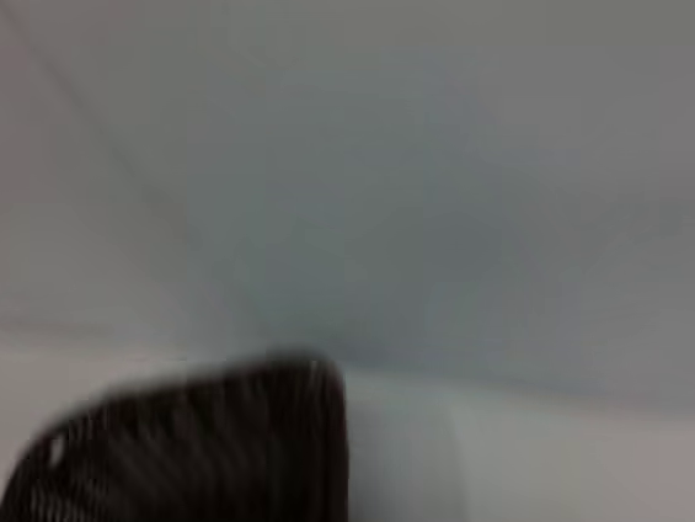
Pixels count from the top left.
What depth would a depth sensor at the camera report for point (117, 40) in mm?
372 mm
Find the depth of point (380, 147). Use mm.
373 mm
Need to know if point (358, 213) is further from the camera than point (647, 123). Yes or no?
Yes
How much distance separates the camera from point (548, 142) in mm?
343 mm
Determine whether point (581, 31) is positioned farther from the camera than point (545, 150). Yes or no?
No
